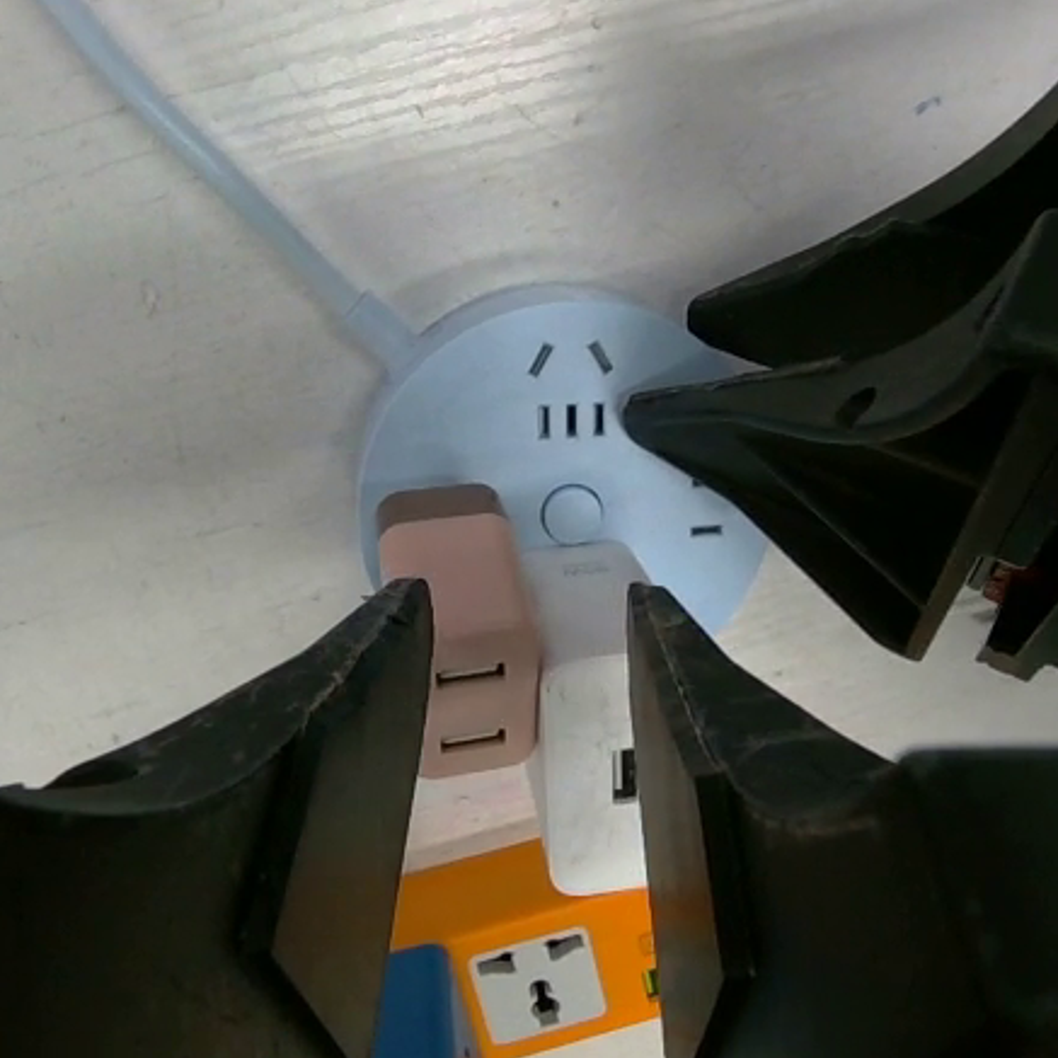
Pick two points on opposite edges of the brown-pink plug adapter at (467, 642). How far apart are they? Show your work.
Physical size ≈ 6.0 cm
Edges: (438, 487), (491, 766)
Size in pixels = √((491 - 438)² + (766 - 487)²) = 284 px
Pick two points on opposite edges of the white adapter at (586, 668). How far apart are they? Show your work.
Physical size ≈ 7.4 cm
Edges: (584, 546), (592, 894)
Size in pixels = √((592 - 584)² + (894 - 546)²) = 348 px
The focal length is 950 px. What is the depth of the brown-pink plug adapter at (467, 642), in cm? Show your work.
Distance = focal length × physical size / size in pixels = 950 × 6.0 / 284 = 20.1 cm
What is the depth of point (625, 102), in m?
0.225
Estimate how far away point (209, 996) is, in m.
0.065
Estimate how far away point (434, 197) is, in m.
0.225
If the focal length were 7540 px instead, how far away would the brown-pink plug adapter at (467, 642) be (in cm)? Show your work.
Distance = focal length × physical size / size in pixels = 7540 × 6.0 / 284 = 159.3 cm
